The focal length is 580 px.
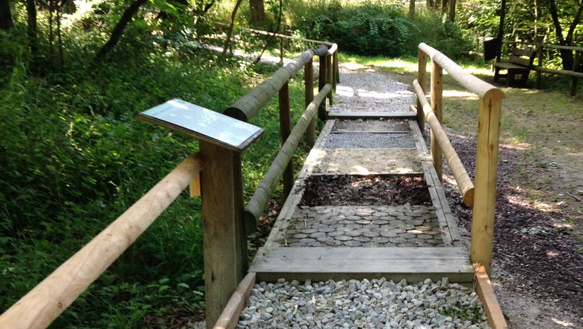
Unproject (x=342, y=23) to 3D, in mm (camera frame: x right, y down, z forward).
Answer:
(1873, -5154, 21266)

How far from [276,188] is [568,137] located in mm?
4634

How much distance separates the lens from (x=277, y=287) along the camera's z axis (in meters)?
3.37

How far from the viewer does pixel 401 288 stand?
10.8 feet

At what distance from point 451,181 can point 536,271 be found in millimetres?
1994

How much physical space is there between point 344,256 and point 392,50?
59.1ft

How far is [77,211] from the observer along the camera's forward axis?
3.92 m

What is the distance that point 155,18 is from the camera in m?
10.3

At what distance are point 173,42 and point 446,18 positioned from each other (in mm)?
15167

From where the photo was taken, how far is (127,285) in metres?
3.22

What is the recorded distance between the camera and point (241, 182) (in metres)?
3.20

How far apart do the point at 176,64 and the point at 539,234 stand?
5.87 meters

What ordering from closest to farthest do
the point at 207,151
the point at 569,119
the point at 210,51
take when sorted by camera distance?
the point at 207,151 < the point at 569,119 < the point at 210,51

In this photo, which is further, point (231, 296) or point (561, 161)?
point (561, 161)

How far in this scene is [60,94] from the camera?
5762 millimetres

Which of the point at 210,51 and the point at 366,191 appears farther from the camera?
the point at 210,51

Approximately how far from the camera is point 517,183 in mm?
5992

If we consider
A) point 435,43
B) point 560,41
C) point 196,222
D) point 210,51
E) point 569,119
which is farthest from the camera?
point 435,43

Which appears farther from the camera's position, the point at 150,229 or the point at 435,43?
the point at 435,43

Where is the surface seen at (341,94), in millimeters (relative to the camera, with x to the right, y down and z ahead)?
(1001, -1408, 11711)

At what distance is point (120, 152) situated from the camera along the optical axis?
4.74 m

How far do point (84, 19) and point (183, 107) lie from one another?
6941mm

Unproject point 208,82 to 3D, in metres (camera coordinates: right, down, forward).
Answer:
(-1.19, -1.16, 8.27)
